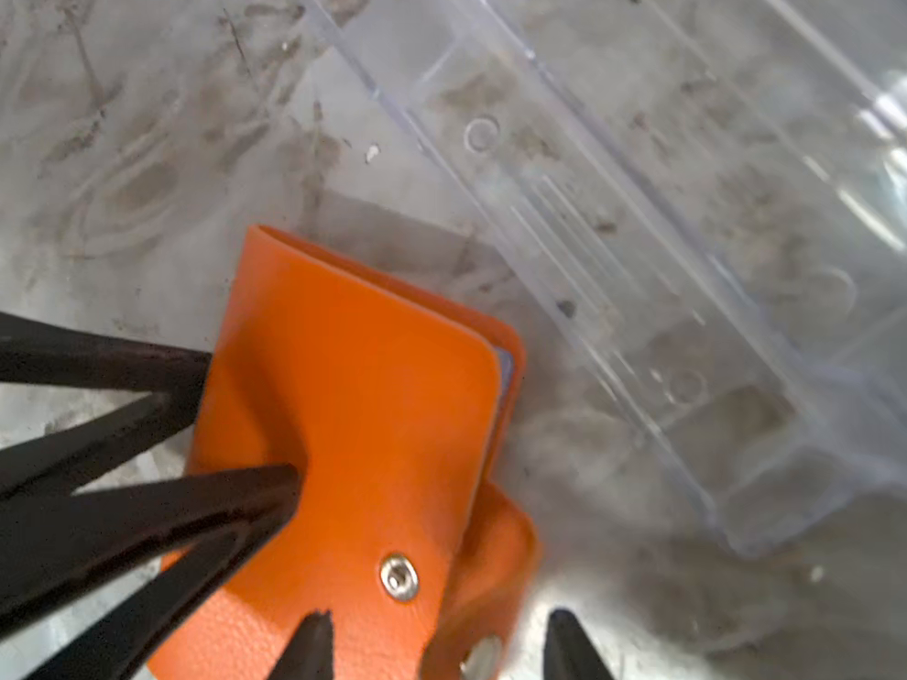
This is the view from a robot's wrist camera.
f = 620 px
Q: Would you say the card holder @ (362, 417) is left or right of the gripper?
[A] left [B] right
A: A
Q: The stud @ (401, 575), left or right of the fingertips, and how much, in cm?
A: left: 0.6cm
Q: how far is the card holder @ (362, 417) off the gripper line vertically in the hand cam
(in cm)
A: up: 1.0cm
Q: What forward distance along the gripper's pointing direction separates the fingertips from the card holder @ (362, 417)?
[A] 2.3cm [B] 4.0cm
A: B
Q: Along the gripper's pointing direction, how far is the fingertip plane from the stud @ (401, 575)?
[A] 1.1cm [B] 9.4cm [C] 2.3cm [D] 4.7cm
A: C
